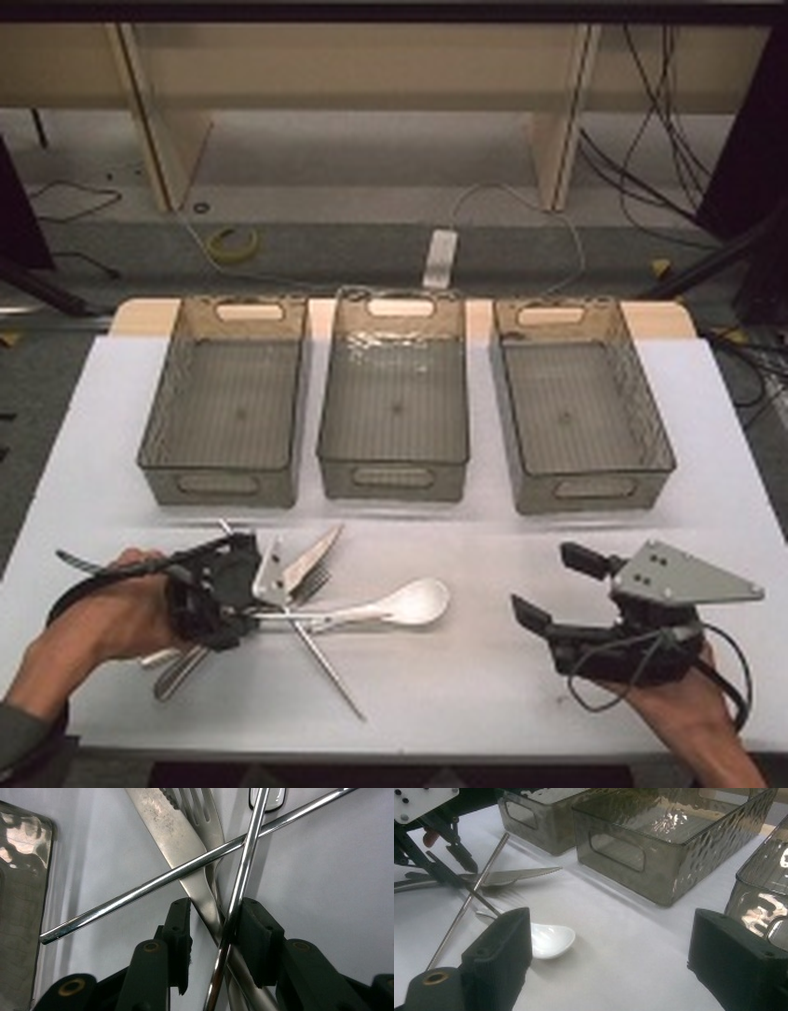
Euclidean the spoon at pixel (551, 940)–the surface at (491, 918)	0.085m.
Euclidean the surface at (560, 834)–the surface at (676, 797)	0.240m.
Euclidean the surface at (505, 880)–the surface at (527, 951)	0.236m.
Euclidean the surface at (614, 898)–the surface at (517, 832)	0.222m.
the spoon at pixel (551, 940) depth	0.234m.
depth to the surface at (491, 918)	0.275m.
